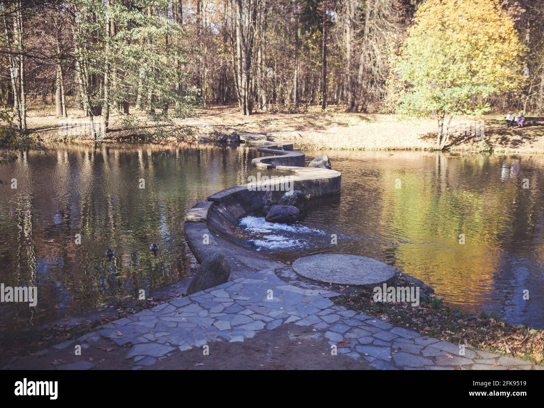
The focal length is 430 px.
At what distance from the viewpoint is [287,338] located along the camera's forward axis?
220 inches

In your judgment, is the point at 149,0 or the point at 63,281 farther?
the point at 149,0

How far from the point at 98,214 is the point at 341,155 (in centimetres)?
1925

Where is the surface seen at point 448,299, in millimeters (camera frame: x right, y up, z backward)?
(3527, -1908, -8700)

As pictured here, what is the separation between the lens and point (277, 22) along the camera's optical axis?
46658mm

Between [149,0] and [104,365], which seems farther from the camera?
[149,0]

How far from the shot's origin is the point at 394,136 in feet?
112

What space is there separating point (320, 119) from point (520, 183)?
813 inches

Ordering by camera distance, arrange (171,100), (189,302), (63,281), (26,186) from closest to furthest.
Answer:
(189,302) < (63,281) < (26,186) < (171,100)

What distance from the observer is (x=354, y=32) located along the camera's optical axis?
40933 millimetres

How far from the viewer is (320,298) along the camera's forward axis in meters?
6.92

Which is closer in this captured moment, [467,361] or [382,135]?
[467,361]

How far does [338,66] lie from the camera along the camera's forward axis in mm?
50089

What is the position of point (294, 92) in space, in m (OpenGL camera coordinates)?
(2.43, 12.22, -47.54)

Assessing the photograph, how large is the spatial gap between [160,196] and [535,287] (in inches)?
475

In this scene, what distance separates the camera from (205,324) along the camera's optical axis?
19.5 feet

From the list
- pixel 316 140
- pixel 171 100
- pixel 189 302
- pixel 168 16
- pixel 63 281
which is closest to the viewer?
pixel 189 302

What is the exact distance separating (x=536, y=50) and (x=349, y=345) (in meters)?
46.0

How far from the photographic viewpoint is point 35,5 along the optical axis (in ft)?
25.5

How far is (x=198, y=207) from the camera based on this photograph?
13.4 meters

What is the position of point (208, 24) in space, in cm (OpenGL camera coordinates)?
(-756, 2128, -5157)

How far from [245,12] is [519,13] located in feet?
76.4

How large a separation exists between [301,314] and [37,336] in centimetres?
356
